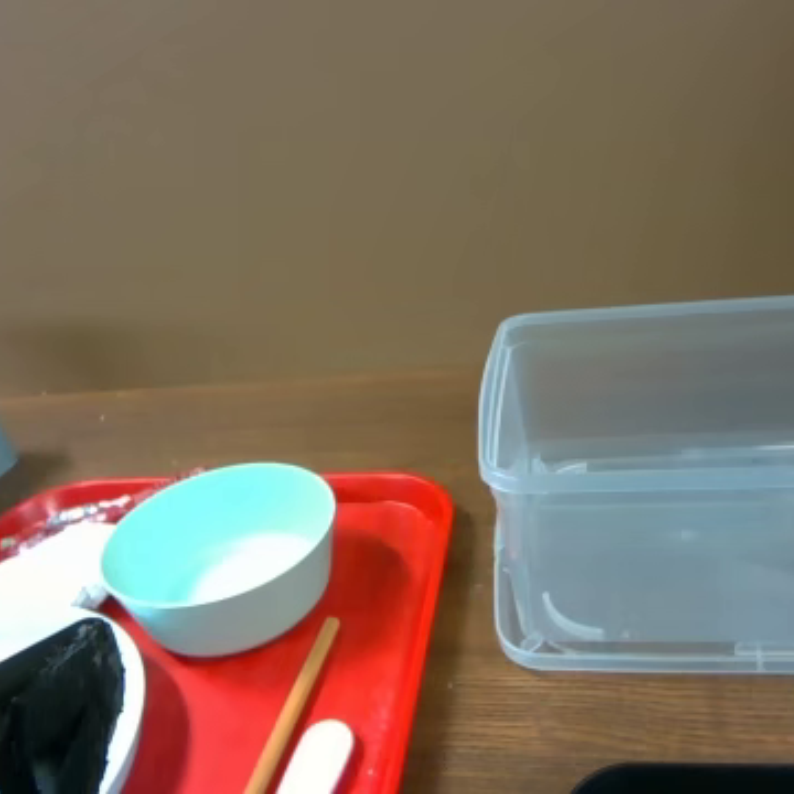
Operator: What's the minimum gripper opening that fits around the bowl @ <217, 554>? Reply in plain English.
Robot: The width across the bowl @ <217, 554> works out to 10.8 cm.
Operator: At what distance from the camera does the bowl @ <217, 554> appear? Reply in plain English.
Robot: Measured from the camera, the bowl @ <217, 554> is 40.4 cm away.
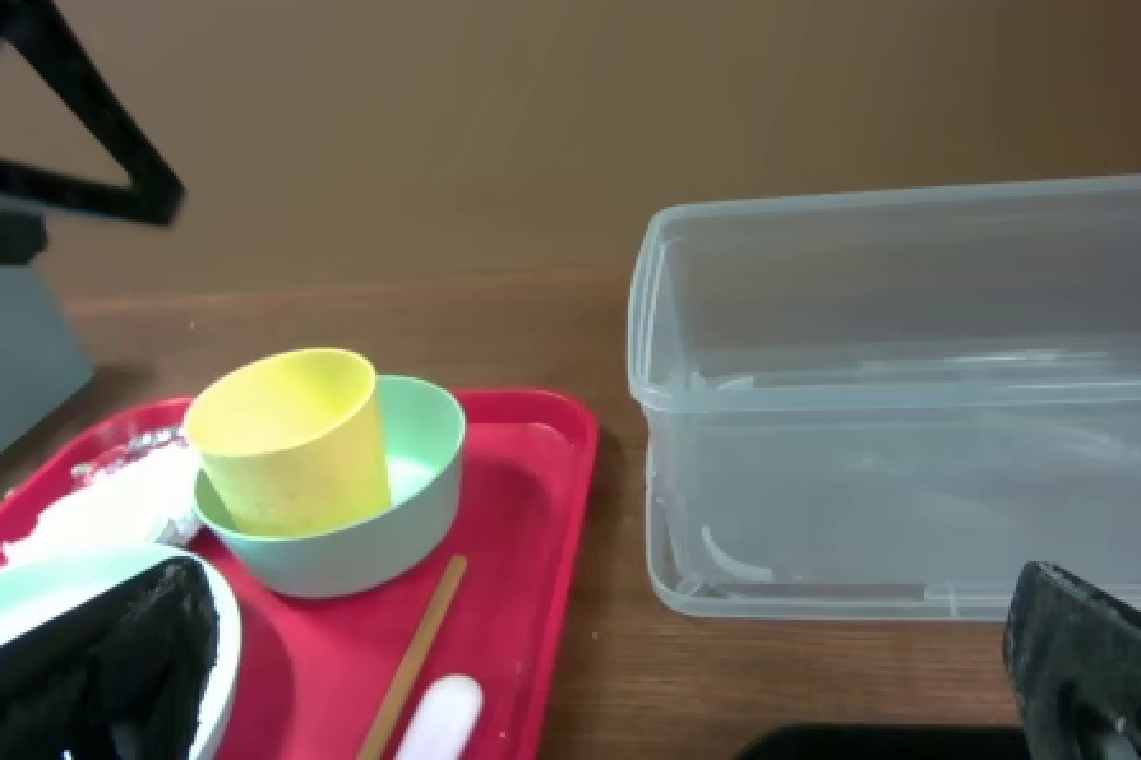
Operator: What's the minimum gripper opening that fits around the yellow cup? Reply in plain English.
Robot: The width across the yellow cup works out to 6.5 cm.
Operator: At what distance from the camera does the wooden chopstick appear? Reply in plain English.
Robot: Measured from the camera, the wooden chopstick is 31.2 cm away.
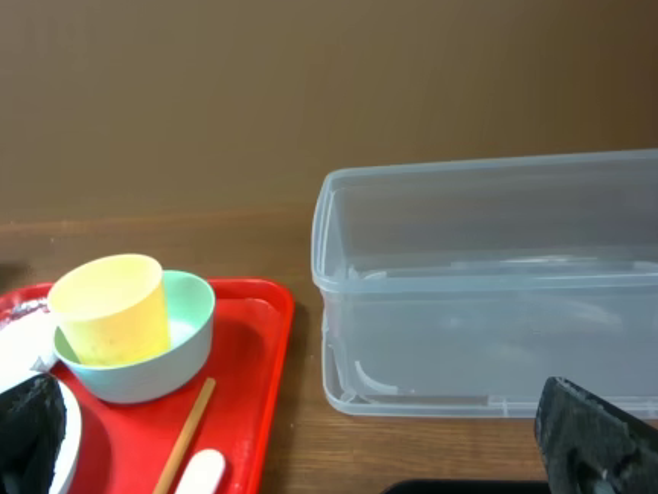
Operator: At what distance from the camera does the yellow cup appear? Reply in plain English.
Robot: Measured from the camera, the yellow cup is 31.2 cm away.
